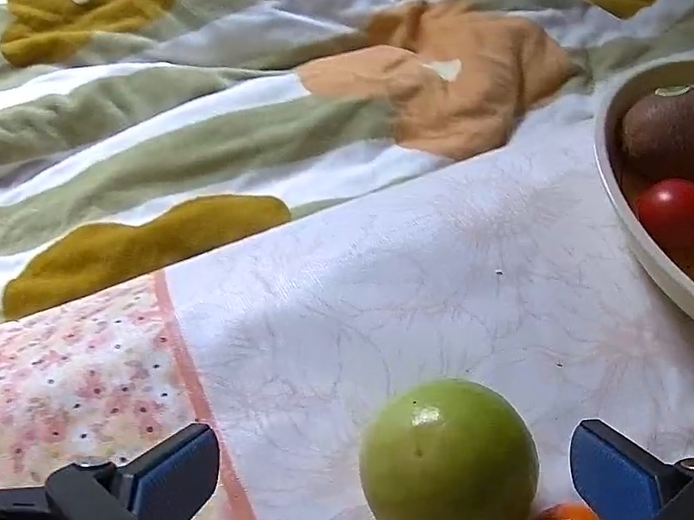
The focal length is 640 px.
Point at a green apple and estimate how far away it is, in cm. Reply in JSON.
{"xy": [449, 460], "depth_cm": 16.5}
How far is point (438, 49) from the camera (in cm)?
65.7
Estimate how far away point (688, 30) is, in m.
0.663
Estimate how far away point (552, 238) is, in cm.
27.2
